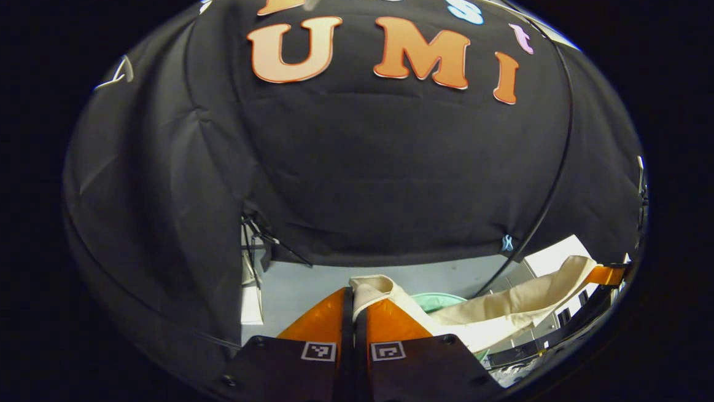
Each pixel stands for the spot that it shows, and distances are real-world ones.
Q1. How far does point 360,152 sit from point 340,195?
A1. 235 mm

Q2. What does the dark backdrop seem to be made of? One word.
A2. Fabric

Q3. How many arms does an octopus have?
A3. An octopus has eight arms.

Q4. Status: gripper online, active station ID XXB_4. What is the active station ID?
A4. It's XXB_4.

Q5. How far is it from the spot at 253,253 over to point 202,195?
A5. 437 mm

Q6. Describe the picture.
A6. A fisheye view shows a gripper with orange fingers holding cream fabric in front of a black backdrop decorated with colourful letters.

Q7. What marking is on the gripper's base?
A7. It has square black-and-white fiducial tags.

